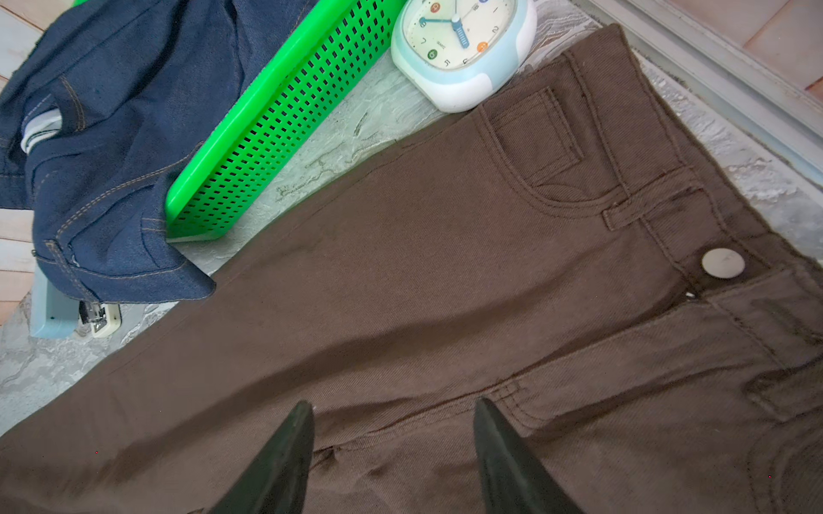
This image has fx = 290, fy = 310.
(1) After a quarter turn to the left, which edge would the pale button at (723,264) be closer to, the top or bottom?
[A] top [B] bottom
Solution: [A]
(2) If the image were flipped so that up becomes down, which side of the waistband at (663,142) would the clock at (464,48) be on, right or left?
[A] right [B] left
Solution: [B]
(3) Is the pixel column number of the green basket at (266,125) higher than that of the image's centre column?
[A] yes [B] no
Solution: [B]
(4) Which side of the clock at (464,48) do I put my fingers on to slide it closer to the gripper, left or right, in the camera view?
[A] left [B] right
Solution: [B]
